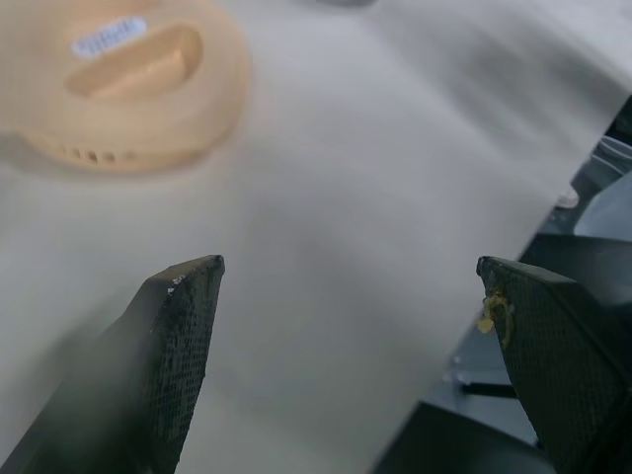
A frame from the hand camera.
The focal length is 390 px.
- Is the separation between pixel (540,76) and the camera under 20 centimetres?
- no
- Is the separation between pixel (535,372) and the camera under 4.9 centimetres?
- no
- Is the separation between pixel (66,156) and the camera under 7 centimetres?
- no
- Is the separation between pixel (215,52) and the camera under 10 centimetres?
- no
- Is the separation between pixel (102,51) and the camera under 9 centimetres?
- no
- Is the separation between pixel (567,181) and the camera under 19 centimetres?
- no
